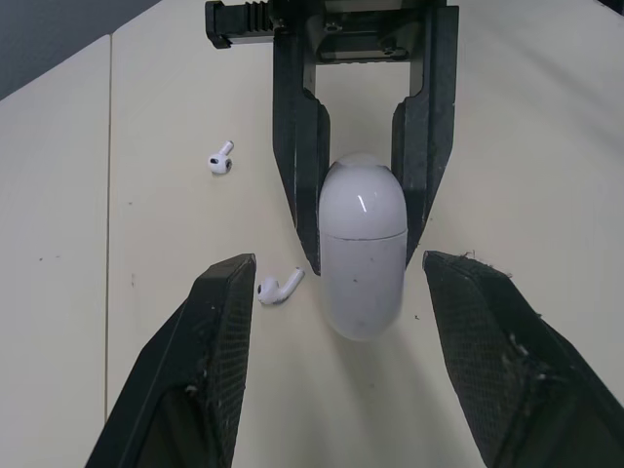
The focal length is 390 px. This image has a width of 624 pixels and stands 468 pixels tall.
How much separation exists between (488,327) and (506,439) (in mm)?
18

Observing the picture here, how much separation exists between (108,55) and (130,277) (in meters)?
0.350

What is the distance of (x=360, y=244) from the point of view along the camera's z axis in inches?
3.46

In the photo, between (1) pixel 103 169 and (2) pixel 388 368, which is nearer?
(2) pixel 388 368

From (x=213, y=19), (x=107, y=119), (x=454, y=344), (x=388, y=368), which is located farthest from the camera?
(x=107, y=119)

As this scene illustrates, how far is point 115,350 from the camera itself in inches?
10.01

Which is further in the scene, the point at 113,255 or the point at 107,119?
the point at 107,119

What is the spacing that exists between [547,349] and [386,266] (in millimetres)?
37

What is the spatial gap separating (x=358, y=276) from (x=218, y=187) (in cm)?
22.2

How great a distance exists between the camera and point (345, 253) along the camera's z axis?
0.089 m

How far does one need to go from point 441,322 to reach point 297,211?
0.044 meters

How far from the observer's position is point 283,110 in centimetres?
10.9

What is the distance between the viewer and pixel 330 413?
188 millimetres

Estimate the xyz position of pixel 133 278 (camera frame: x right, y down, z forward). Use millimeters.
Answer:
(-131, 32, 280)

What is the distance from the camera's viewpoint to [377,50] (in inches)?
4.74

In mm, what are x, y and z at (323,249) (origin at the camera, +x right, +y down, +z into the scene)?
(2, 4, 95)

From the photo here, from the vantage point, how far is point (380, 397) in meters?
0.184

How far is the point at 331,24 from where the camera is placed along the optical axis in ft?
0.364

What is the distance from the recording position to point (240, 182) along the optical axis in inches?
11.22

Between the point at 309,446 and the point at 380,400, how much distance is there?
0.133 ft

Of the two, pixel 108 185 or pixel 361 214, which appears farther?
pixel 108 185

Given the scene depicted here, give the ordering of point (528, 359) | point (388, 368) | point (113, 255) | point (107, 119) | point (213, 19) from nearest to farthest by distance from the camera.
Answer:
point (528, 359) → point (213, 19) → point (388, 368) → point (113, 255) → point (107, 119)

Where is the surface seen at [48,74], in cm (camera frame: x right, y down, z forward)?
(-36.9, -22.2, 53.4)
